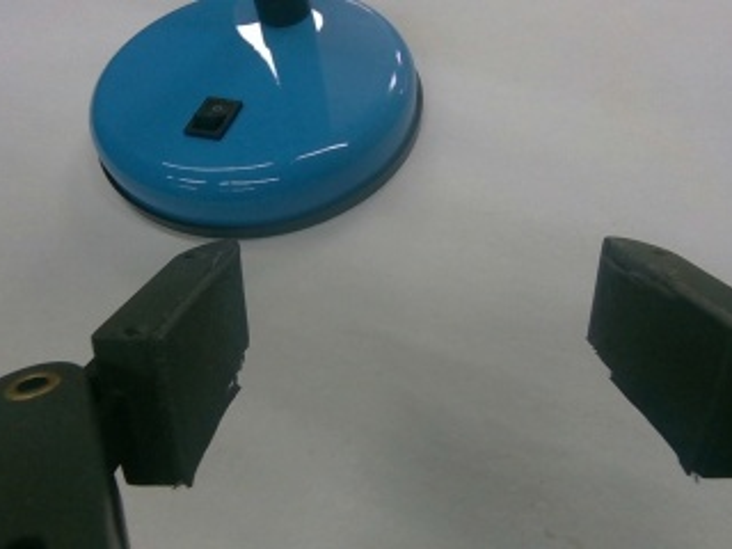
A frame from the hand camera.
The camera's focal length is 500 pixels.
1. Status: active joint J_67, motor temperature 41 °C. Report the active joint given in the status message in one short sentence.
The active joint is J_67.
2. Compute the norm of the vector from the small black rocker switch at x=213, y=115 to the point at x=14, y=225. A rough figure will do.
About 94 mm.
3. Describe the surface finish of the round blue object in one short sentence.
It is smooth and glossy, with bright white reflections.
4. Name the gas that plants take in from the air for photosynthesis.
Carbon dioxide
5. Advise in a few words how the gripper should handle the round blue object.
Grip gently to avoid scratching it.
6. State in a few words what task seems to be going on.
Open gripper approaching a tabletop object.
